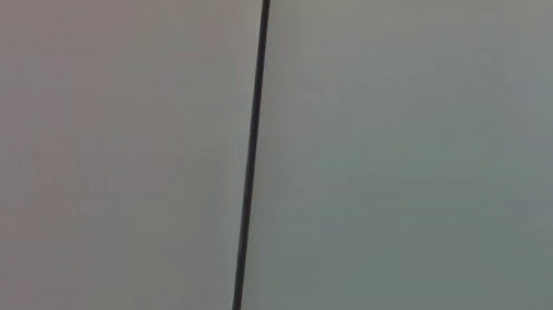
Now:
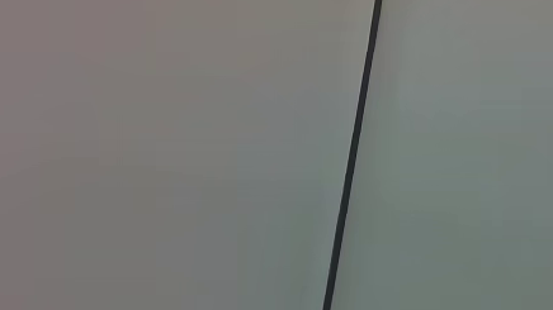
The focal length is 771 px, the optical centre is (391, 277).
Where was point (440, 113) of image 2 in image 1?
[348, 57]
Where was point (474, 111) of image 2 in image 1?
[385, 53]
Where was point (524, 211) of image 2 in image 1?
[444, 158]
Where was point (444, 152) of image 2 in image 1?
[355, 99]
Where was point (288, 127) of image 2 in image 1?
[178, 80]
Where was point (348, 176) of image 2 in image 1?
[251, 131]
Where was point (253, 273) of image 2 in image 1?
[150, 244]
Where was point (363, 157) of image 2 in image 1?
[266, 110]
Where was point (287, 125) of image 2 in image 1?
[177, 78]
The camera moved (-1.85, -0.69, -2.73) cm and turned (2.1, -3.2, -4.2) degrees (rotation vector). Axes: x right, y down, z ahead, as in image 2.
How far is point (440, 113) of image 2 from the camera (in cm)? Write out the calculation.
Match in image 1: (348, 57)
Lens distortion: small
Corrected for the turn = (348, 57) rotated by (-2.1, 3.2, 4.2) degrees = (406, 86)
Shift in x = 406 - 440 = -34 px
Pixels from centre = 406 - 391 = 15 px
Depth = (focal length * move right - pixels from centre * move ahead) / shift = (771 * (-1.85) - 15 * (-2.73)) / (-34) = (-1426.35 - (-40.95)) / (-34) = -1385.4 / (-34) = 40.7 cm
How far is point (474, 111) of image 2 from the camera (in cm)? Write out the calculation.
Match in image 1: (385, 53)
Lens distortion: small
Corrected for the turn = (385, 53) rotated by (-2.1, 3.2, 4.2) degrees = (443, 85)
Shift in x = 443 - 474 = -31 px
Pixels from centre = 443 - 391 = 52 px
Depth = (focal length * move right - pixels from centre * move ahead) / shift = (771 * (-1.85) - 52 * (-2.73)) / (-31) = (-1426.35 - (-141.96)) / (-31) = -1284.39 / (-31) = 41.4 cm
